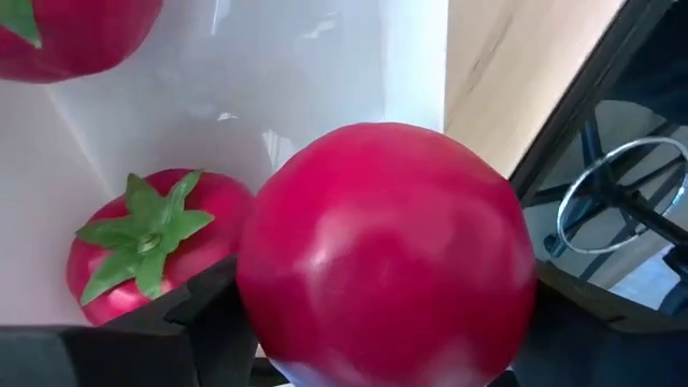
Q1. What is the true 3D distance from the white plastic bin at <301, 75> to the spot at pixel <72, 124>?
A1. The direct distance between the white plastic bin at <301, 75> and the spot at pixel <72, 124> works out to 0.09 m.

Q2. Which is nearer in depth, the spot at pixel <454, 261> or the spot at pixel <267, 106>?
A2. Looking at the spot at pixel <454, 261> and the spot at pixel <267, 106>, the camera sits closer to the spot at pixel <454, 261>.

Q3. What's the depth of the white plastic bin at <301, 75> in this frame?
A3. The z-distance from the camera to the white plastic bin at <301, 75> is 0.14 m.

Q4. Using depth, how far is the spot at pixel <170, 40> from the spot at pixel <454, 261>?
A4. The straight-line distance between the spot at pixel <170, 40> and the spot at pixel <454, 261> is 0.12 m.

